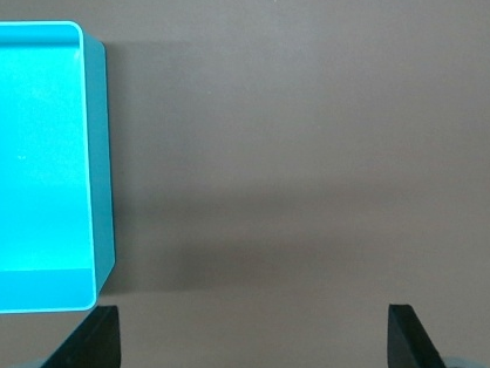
Query: What forward advance puts the fingertips level with the turquoise bin at [97, 170] (inches)? A rough figure will do.
Result: 15 in
Query: How far do I shift left or right to line up with the turquoise bin at [97, 170] (inches)? A rough figure will do.
Result: 8 in to the left
